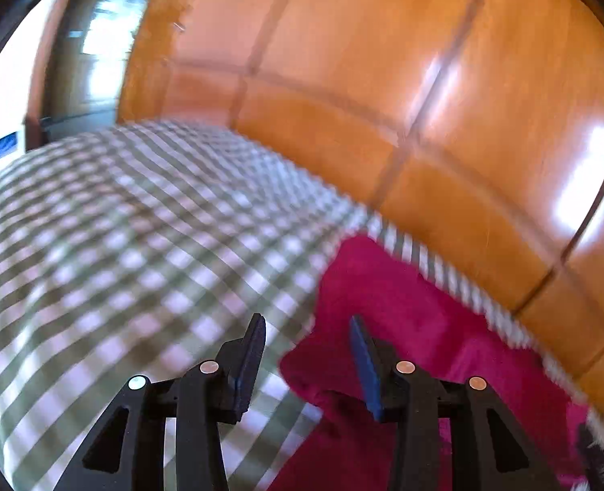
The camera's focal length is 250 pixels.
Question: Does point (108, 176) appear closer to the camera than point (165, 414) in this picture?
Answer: No.

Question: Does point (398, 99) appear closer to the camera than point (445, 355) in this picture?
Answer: No.

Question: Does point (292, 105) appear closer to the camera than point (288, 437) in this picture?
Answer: No.

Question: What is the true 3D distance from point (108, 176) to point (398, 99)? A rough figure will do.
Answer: 18 inches.

